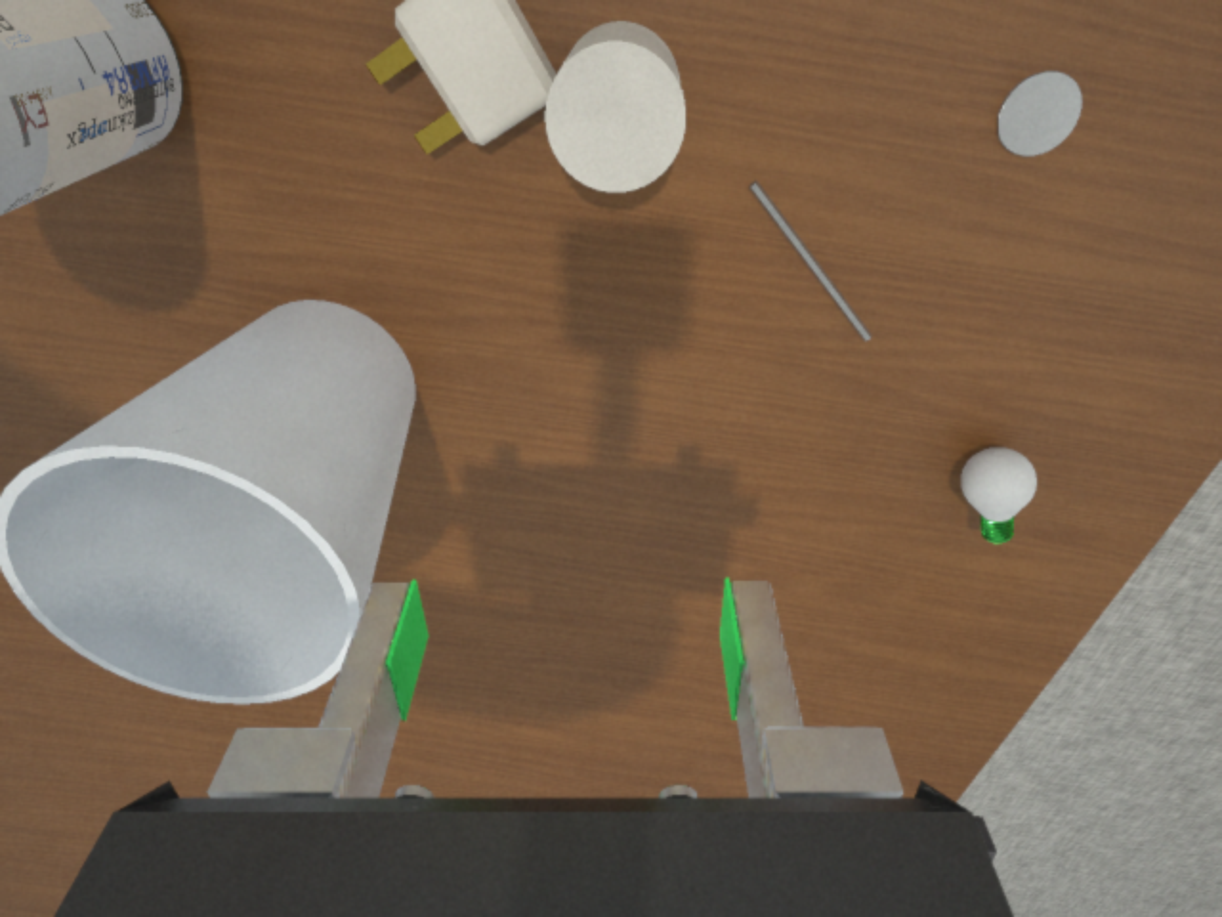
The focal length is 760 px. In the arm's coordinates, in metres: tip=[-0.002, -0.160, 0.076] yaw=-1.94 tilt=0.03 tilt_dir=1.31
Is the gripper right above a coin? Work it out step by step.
Coin: pixel (1039, 113)
Spot straight below the gripper: (605, 307)
Error right in the picture ≈ 0.130 m
Error up in the picture ≈ 0.064 m
Picture right, in the arm's axes = (cos(yaw), sin(yaw)) = (cos(-1.94), sin(-1.94)) = (-0.361, -0.933)
Picture up, in the arm's axes = (-sin(yaw), cos(yaw)) = (0.933, -0.361)
Move = error right × picture right + error up × picture up = 0.130 × (-0.361, -0.933) + 0.064 × (0.933, -0.361) = (0.013, -0.144) m
New position = tip + move = (-0.002, -0.160) + (0.013, -0.144) = (0.011, -0.304) m
Length of the move = √(0.013² + (-0.144)²) = 0.145 m
Lined up (within 0.02 m)? 0.145 ≥ 0.02, so no
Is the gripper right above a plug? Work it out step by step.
Plug: pixel (470, 65)
Spot straight below the gripper: (605, 307)
Error right in the picture ≈ -0.035 m
Error up in the picture ≈ 0.080 m
Picture right, in the arm's axes = (cos(yaw), sin(yaw)) = (cos(-1.94), sin(-1.94)) = (-0.361, -0.933)
Picture up, in the arm's axes = (-sin(yaw), cos(yaw)) = (0.933, -0.361)
Move = error right × picture right + error up × picture up = -0.035 × (-0.361, -0.933) + 0.080 × (0.933, -0.361) = (0.087, 0.004) m
New position = tip + move = (-0.002, -0.160) + (0.087, 0.004) = (0.085, -0.156) m
Length of the move = √(0.087² + 0.004²) = 0.087 m
Lined up (within 0.02 m)? 0.087 ≥ 0.02, so no
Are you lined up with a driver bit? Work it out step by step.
Driver bit: pixel (808, 258)
Spot straight below the gripper: (605, 307)
Error right in the picture ≈ 0.067 m
Error up in the picture ≈ 0.020 m
Picture right, in the arm's axes = (cos(yaw), sin(yaw)) = (cos(-1.94), sin(-1.94)) = (-0.361, -0.933)
Picture up, in the arm's axes = (-sin(yaw), cos(yaw)) = (0.933, -0.361)
Move = error right × picture right + error up × picture up = 0.067 × (-0.361, -0.933) + 0.020 × (0.933, -0.361) = (-0.006, -0.070) m
New position = tip + move = (-0.002, -0.160) + (-0.006, -0.070) = (-0.008, -0.230) m
Length of the move = √((-0.006)² + (-0.070)²) = 0.070 m
Lined up (within 0.02 m)? 0.070 ≥ 0.02, so no
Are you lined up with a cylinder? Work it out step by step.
Cylinder: pixel (617, 107)
Spot straight below the gripper: (605, 307)
Error right in the picture ≈ 0.006 m
Error up in the picture ≈ 0.074 m
Picture right, in the arm's axes = (cos(yaw), sin(yaw)) = (cos(-1.94), sin(-1.94)) = (-0.361, -0.933)
Picture up, in the arm's axes = (-sin(yaw), cos(yaw)) = (0.933, -0.361)
Move = error right × picture right + error up × picture up = 0.006 × (-0.361, -0.933) + 0.074 × (0.933, -0.361) = (0.067, -0.032) m
New position = tip + move = (-0.002, -0.160) + (0.067, -0.032) = (0.065, -0.192) m
Length of the move = √(0.067² + (-0.032)²) = 0.074 m
Lined up (within 0.02 m)? 0.074 ≥ 0.02, so no
